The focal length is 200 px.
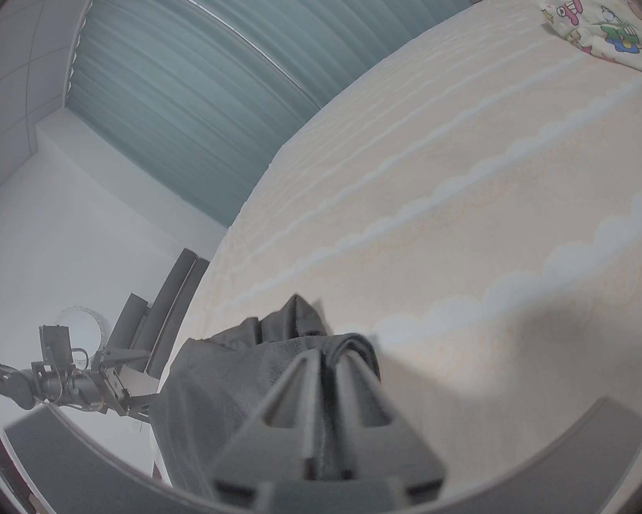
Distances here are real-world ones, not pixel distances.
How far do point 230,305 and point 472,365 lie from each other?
29.0 centimetres

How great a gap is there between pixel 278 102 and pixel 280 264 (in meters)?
1.50

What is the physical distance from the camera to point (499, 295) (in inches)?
2.65

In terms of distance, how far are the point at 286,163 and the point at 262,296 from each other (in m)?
0.52

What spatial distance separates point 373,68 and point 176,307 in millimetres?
2176

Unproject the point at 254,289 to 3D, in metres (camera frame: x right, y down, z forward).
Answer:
(-0.084, 0.042, 0.246)

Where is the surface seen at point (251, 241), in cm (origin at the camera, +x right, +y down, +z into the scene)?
(-13.4, -2.9, 37.8)

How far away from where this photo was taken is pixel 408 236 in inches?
4.75

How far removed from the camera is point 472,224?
0.09 metres

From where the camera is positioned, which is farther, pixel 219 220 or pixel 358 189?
pixel 219 220

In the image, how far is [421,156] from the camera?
0.15 m

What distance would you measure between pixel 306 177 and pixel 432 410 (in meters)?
0.36

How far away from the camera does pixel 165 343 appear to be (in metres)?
1.34

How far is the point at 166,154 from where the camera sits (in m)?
1.49

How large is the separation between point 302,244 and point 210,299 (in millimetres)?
284

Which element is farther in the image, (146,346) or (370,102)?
(146,346)

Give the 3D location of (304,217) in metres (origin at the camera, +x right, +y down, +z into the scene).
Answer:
(-0.021, -0.051, 0.254)

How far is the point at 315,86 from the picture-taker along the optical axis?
1.10 metres

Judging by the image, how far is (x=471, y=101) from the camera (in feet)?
0.44

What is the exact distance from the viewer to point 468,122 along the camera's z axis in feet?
0.41

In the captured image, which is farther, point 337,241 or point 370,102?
point 370,102

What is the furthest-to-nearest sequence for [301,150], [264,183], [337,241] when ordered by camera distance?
[264,183]
[301,150]
[337,241]

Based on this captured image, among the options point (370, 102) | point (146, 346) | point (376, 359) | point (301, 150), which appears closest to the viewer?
point (376, 359)
